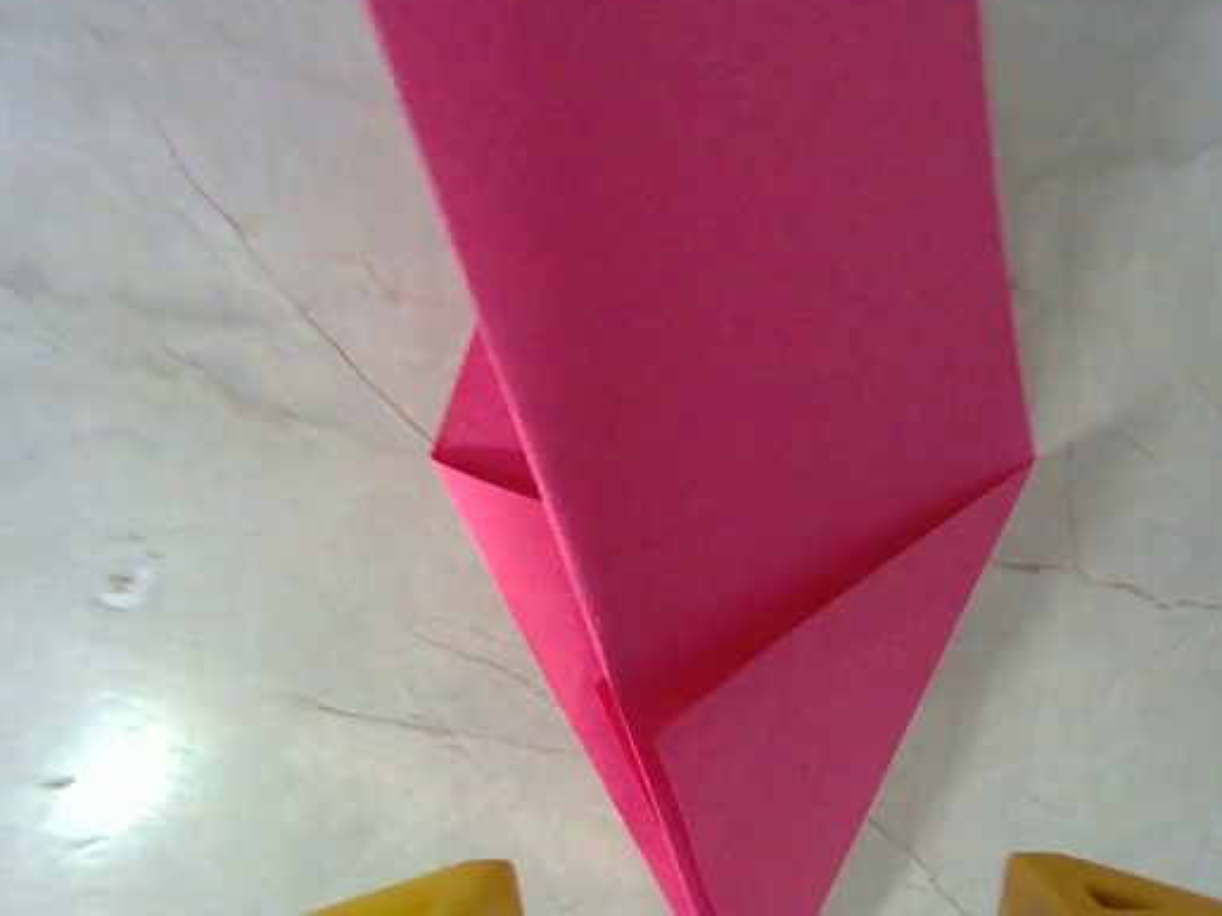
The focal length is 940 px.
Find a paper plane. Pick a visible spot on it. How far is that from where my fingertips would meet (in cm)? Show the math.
Where the fingertips would meet: pixel (758, 910), depth ~ 9.3 cm
Paper plane: pixel (734, 461), depth ~ 13.2 cm
Forward = object depth - fingertip depth = 13.2 - 9.3 = 3.9 cm
Right of the fingertips ~ -0.3 cm
Down from the fingertips ~ -4.9 cm
Distance = sqrt(forward**2 + right**2 + down**2) = sqrt(3.9**2 + (-0.3)**2 + (-4.9)**2) = 6.3 cm
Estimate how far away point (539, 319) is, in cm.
11.3
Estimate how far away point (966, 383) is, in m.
0.162
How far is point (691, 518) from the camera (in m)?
0.131
